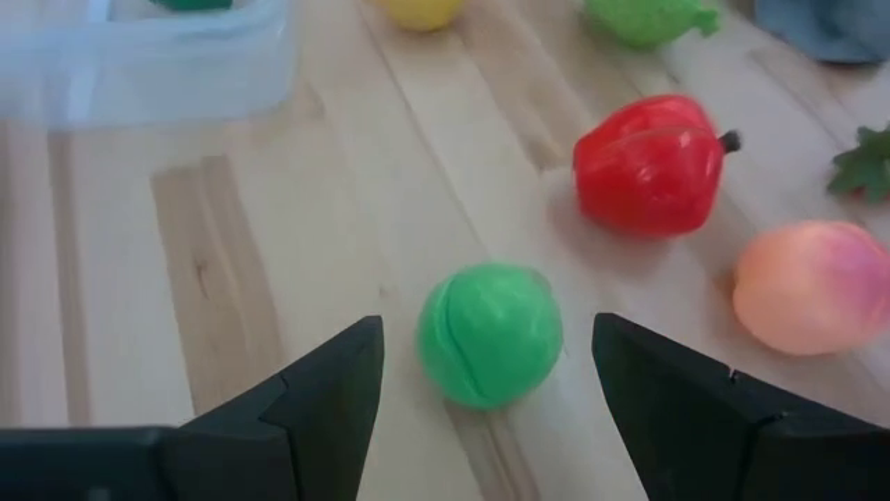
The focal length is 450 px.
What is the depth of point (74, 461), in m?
0.04
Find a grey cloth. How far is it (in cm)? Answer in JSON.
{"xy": [836, 28], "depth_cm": 26.2}
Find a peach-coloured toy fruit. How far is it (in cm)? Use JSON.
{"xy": [811, 294], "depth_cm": 16.2}
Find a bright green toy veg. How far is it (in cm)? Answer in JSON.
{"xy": [490, 327], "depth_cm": 15.0}
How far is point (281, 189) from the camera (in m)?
0.22
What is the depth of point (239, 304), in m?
0.19
